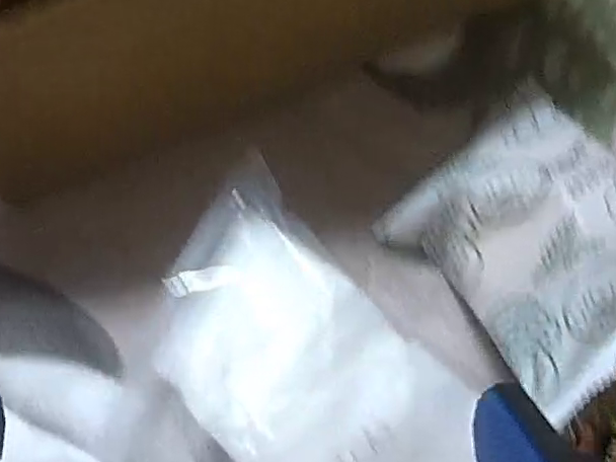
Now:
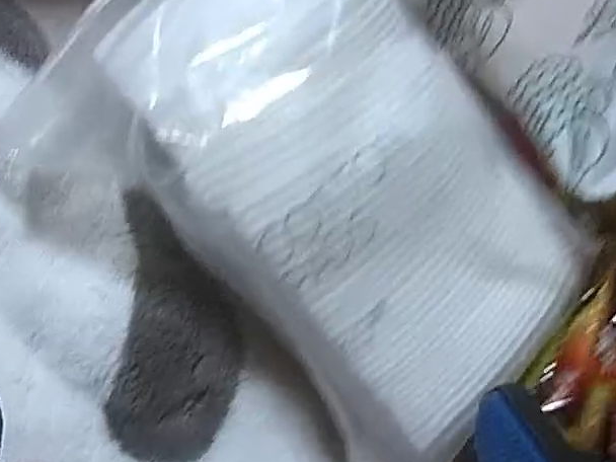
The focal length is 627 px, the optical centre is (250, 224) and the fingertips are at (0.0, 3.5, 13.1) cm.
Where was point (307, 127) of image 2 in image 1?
[313, 429]
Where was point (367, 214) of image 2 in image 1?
out of view
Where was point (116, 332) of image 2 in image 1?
out of view
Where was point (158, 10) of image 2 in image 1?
[194, 348]
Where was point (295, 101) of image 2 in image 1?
[303, 411]
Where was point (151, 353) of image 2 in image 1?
out of view
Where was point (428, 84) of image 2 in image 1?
[401, 374]
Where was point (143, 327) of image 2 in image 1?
out of view
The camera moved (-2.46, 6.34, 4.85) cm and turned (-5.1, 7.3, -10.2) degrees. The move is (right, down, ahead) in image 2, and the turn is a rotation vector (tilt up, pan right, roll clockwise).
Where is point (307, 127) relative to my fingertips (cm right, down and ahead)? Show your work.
In image 1: (313, 429)
Lens distortion: small
Corrected for the turn = (313, 429) rotated by (5.1, -7.3, 10.2) degrees = (201, 369)
Disparity in y = 369 - 127 = 242 px
Pixels from centre = 369 - 224 = 145 px
Depth = (focal length × move down - pixels from centre × move ahead) / disparity = (627 × 6.34 - 145 × 4.85) / 242 = (3975.18 - 703.25) / 242 = 3271.93 / 242 = 13.5 cm
Right of the camera = (x - centre x) × depth / focal length = (307 - 250) × 13.5 / 627 = 1.2 cm
Down from the camera = (y - centre y) × depth / focal length = (127 - 224) × 13.5 / 627 = -2.1 cm
Offset = (right, down, depth) - fingertips = (1.2, -2.1, 13.5) - (0.0, 3.5, 13.1) = (1.2, -5.6, 0.4) cm
Between the fingers? no
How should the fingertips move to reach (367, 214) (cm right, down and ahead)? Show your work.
In image 1: out of view, so can't triangulate
Estimated depth ≈ 12.8 cm
Right of the camera = (x - centre x) × depth / focal length = (367 - 250) × 12.8 / 627 = 2.4 cm
Down from the camera = (y - centre y) × depth / focal length = (214 - 224) × 12.8 / 627 = -0.2 cm
Offset = (right, down, depth) - fingertips = (2.4, -0.2, 12.8) - (0.0, 3.5, 13.1) = (2.4, -3.7, -0.3) cm
Between the fingers? no
